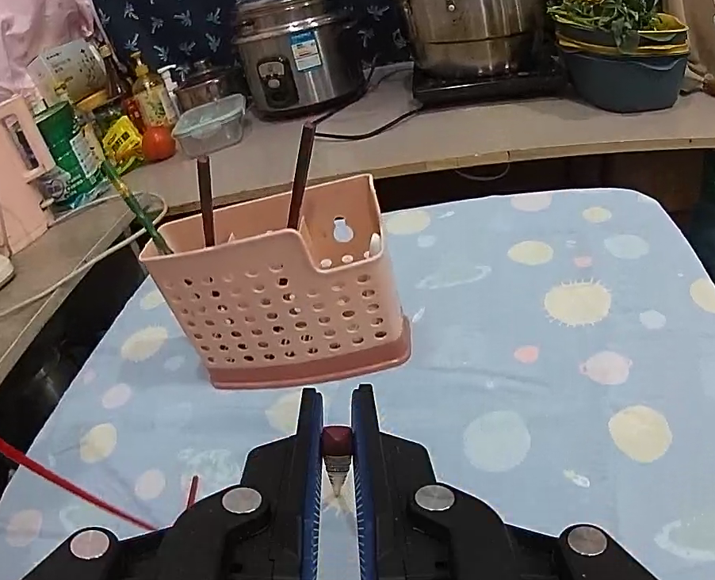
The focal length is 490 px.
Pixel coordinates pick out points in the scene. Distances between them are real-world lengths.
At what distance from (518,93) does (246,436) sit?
0.714 metres

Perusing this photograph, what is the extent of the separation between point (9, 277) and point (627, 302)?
0.796 metres

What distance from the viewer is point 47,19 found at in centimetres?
93.1

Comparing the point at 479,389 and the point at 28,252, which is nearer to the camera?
the point at 479,389

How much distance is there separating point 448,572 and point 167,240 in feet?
1.290

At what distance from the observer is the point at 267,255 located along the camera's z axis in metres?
0.343

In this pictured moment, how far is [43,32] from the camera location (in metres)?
0.938

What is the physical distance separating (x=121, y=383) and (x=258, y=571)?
47.6cm

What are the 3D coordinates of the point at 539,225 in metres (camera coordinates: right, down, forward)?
(0.204, -0.072, 0.522)

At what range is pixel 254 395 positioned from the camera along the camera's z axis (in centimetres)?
41.8

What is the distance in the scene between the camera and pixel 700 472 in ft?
0.819

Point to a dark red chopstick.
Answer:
[337,442]

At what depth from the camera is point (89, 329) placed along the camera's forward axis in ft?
2.496

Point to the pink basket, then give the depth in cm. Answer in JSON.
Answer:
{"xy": [284, 296], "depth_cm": 36.8}

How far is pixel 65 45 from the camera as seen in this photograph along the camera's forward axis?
1.017 m

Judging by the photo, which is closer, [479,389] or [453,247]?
[479,389]

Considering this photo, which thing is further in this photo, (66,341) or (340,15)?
(340,15)

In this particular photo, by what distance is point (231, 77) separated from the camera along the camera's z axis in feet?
3.578

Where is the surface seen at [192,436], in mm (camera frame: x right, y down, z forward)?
(-142, 127, 394)
